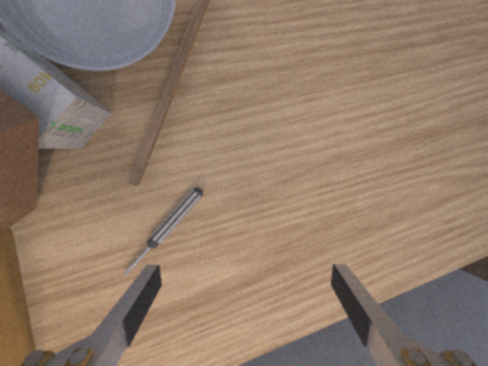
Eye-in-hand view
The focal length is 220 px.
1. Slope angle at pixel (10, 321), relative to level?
90 deg
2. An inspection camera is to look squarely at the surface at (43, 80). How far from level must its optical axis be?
90 deg
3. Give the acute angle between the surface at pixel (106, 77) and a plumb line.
90 deg
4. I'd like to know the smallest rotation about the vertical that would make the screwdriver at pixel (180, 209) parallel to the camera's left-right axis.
47 deg
